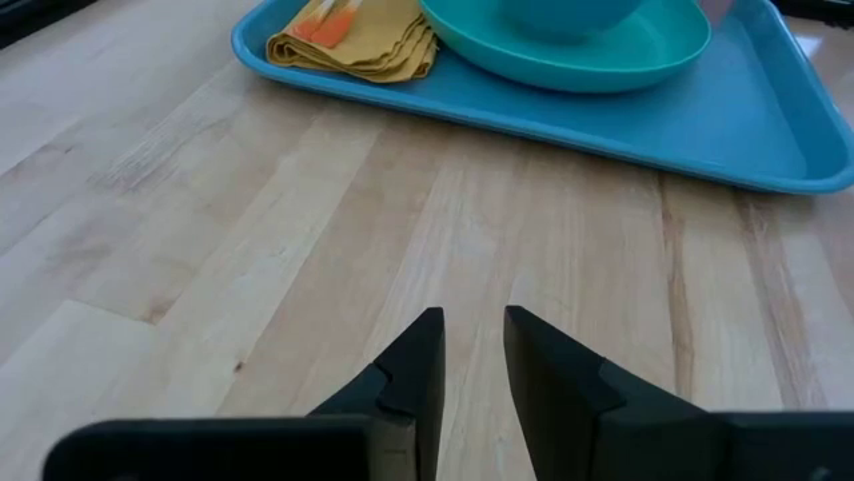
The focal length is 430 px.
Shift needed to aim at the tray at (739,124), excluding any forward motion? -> right: 22.6cm, then up: 3.0cm
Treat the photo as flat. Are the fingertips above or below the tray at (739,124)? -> below
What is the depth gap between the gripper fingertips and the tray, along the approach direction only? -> 24.4cm
